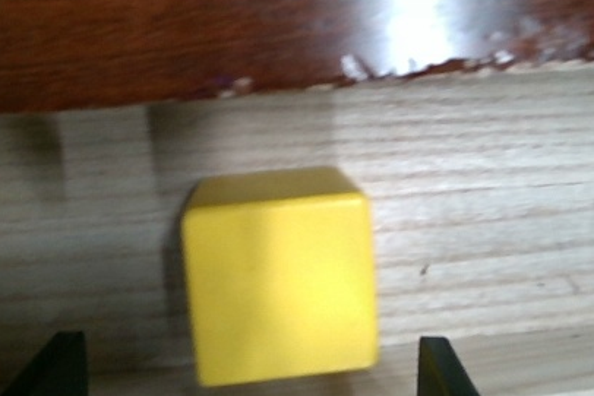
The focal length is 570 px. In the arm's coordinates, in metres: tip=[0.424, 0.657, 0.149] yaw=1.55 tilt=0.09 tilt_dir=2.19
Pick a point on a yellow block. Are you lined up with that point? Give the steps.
Yellow block: pixel (280, 272)
Going straight down, the gripper lands at: (257, 349)
Gap right in the image ≈ 0.006 m
Gap up in the image ≈ 0.026 m
Image right, in the arm's axes = (cos(yaw), sin(yaw)) = (cos(1.55), sin(1.55)) = (0.021, 1.000)
Image up, in the arm's axes = (-sin(yaw), cos(yaw)) = (-1.000, 0.021)
Move = gap right · image right + gap up · image up = 0.006 · (0.021, 1.000) + 0.026 · (-1.000, 0.021) = (-0.026, 0.007) m
Target = tip + move = (0.424, 0.657) + (-0.026, 0.007) = (0.398, 0.664) m
Distance to move = √((-0.026)² + 0.007²) = 0.027 m
Lined up (within 0.02 m)? 0.027 ≥ 0.02, so no
